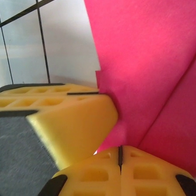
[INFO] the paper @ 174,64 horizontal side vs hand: right
